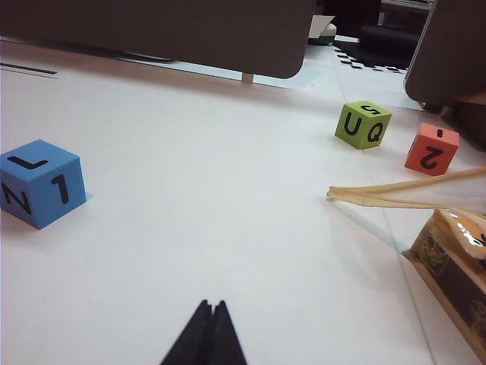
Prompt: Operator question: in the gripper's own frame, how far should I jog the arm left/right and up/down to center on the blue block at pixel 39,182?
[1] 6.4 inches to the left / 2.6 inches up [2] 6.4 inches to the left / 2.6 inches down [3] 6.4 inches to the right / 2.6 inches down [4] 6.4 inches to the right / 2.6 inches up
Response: 2

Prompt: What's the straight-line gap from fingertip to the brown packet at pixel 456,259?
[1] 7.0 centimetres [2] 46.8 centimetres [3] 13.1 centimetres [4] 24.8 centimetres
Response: 4

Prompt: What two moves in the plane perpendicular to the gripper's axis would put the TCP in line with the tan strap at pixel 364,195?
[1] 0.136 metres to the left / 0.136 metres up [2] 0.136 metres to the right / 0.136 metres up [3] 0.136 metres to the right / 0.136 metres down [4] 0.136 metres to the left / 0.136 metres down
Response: 3

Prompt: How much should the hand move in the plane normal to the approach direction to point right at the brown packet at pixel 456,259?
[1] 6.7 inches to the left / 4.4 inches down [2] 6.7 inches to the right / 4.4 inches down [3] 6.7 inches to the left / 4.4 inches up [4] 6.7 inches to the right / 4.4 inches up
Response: 2

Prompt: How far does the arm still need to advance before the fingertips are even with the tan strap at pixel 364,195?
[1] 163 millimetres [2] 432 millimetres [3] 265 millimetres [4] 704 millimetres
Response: 3

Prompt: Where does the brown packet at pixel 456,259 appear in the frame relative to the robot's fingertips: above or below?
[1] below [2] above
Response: 2

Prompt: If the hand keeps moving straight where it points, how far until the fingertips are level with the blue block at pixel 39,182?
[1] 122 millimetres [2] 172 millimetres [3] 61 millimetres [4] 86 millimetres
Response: 2

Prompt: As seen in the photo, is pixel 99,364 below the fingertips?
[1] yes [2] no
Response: 1

